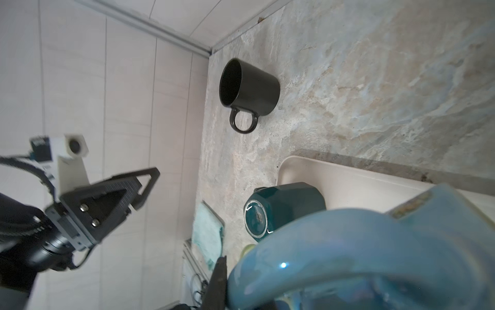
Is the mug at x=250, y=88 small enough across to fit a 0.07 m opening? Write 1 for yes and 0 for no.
0
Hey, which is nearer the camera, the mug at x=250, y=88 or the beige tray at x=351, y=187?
beige tray
